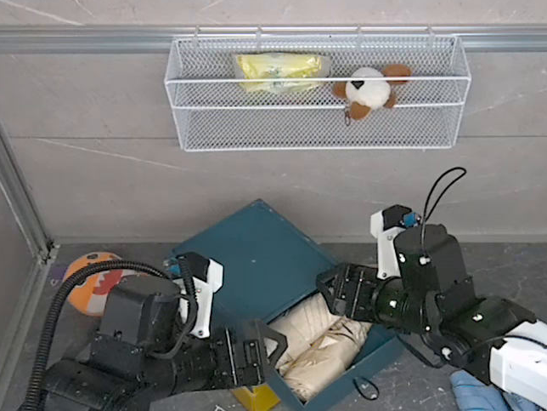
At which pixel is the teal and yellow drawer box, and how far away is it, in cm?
(267, 263), 89.4 cm
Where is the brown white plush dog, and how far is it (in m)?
(369, 88), 0.870 m
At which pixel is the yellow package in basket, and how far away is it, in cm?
(257, 71), 85.4 cm
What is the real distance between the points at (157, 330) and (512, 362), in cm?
32.8
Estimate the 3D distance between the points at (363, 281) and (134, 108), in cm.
55.5
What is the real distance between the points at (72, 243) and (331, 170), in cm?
54.2
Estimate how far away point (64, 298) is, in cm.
55.8
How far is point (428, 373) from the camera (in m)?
1.040
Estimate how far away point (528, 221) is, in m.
1.231
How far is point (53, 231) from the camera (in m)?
1.241
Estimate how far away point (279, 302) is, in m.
0.847
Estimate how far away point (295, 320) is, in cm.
84.9
